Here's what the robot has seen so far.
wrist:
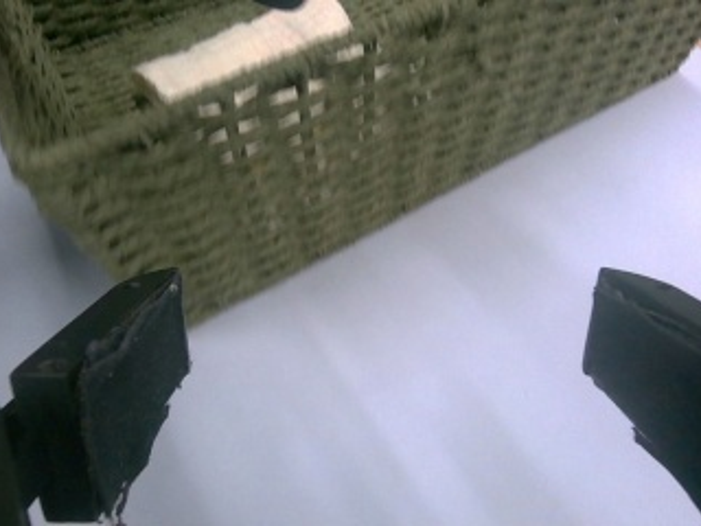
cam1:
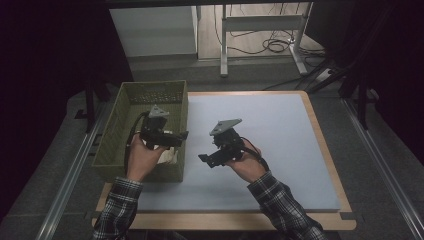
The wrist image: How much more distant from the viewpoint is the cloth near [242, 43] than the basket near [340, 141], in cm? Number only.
12.4
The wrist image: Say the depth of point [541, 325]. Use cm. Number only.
22.9
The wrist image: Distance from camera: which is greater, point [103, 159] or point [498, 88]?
point [498, 88]
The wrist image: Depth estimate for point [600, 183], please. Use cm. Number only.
27.6
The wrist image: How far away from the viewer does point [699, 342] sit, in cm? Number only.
6.7
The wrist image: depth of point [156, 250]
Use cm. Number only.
17.5
